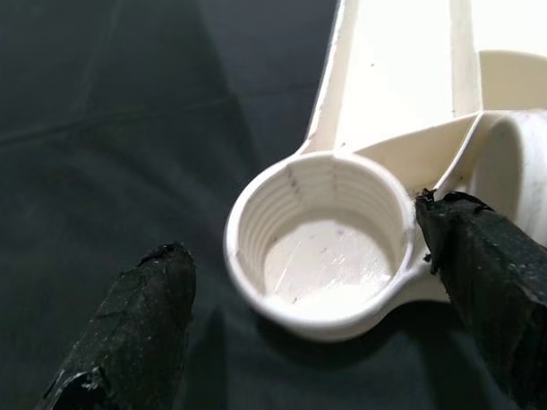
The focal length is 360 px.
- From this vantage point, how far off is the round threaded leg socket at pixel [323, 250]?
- About 5.4 inches from the camera.
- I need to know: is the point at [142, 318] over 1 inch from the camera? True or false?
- True
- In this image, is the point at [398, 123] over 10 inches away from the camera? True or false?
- False
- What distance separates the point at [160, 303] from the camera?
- The camera is 3.1 inches from the point at [160, 303].
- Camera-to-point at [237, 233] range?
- About 5.0 inches from the camera.
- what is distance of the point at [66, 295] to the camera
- That's 5.1 inches.
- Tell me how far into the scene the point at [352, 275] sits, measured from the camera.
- About 5.1 inches from the camera.
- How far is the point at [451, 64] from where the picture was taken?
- That's 6.7 inches.
